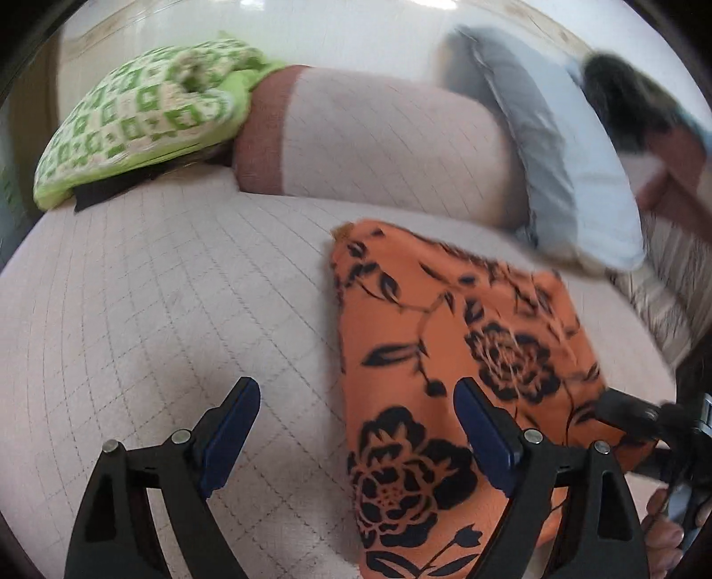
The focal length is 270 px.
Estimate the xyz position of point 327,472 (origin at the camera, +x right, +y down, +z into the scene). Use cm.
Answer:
(-1.8, 10.7, 15.3)

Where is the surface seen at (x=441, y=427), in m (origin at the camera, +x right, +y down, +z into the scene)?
(0.044, 0.061, 0.125)

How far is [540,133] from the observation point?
29.3cm

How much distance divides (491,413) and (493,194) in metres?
0.441

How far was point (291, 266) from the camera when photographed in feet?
0.918

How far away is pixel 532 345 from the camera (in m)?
0.201

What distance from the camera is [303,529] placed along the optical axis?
12.4 cm

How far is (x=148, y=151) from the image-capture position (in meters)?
0.261

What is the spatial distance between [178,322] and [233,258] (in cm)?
9.7

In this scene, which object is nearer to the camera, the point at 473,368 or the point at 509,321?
the point at 473,368

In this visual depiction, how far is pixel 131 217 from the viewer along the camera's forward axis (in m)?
0.292

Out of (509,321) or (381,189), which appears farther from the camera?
(381,189)

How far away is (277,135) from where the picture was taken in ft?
1.164

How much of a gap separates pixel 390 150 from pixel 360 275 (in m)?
0.277

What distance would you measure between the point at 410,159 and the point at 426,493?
424 mm

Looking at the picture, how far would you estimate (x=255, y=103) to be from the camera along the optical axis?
0.340m

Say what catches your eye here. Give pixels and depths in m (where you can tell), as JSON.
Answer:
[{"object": "light blue pillow", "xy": [565, 178], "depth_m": 0.279}, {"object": "pale quilted bed", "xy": [156, 290], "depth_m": 0.227}, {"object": "person", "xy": [645, 116]}, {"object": "long pale bolster", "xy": [378, 143], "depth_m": 0.367}]

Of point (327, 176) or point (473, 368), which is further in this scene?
point (327, 176)
